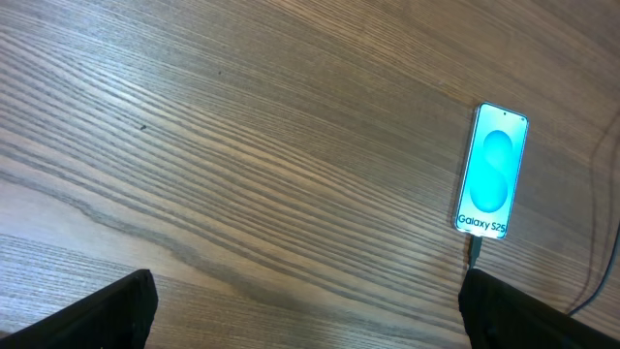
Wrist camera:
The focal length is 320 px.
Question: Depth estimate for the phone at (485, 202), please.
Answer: About 0.350 m from the camera.

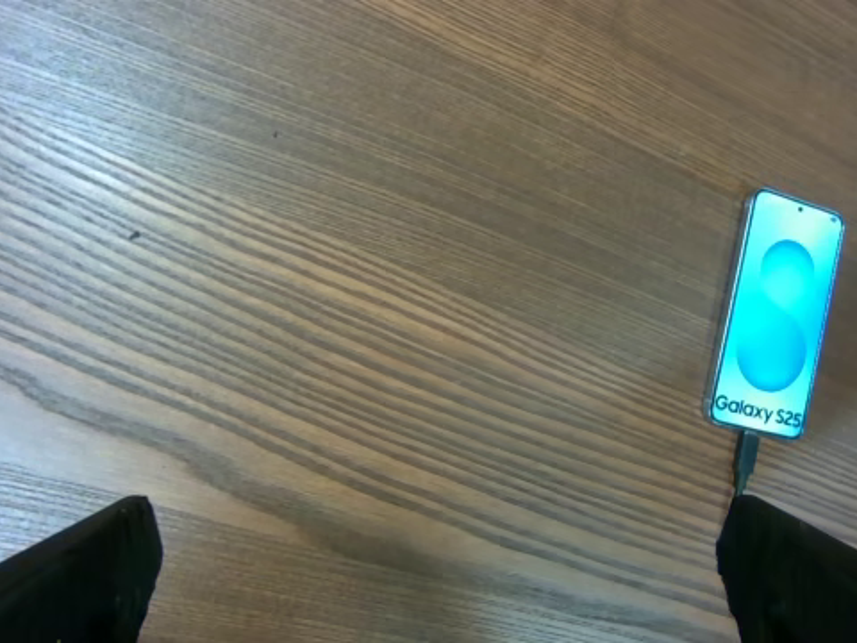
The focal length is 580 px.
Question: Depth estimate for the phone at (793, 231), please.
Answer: About 0.354 m from the camera.

